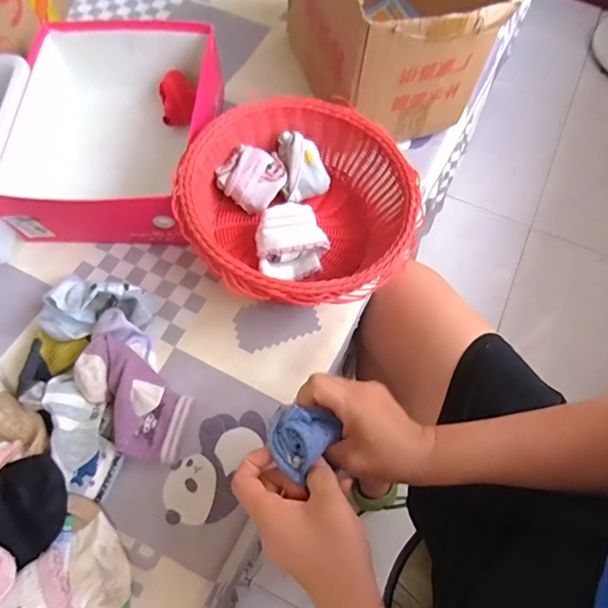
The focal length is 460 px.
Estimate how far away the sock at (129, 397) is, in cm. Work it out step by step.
Opposite edges: (75, 361), (178, 449)
Actual size ≈ 14.7 cm
Size in pixels = √((178 - 75)² + (449 - 361)²) = 135 px
Depth = focal length · actual size / size in pixels = 460 · 14.7 / 135 = 50.1 cm
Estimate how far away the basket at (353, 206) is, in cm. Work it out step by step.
Opposite edges: (171, 200), (422, 200)
Actual size ≈ 31.1 cm
Size in pixels = 422 - 171 = 251 px
Depth = focal length · actual size / size in pixels = 460 · 31.1 / 251 = 57.0 cm
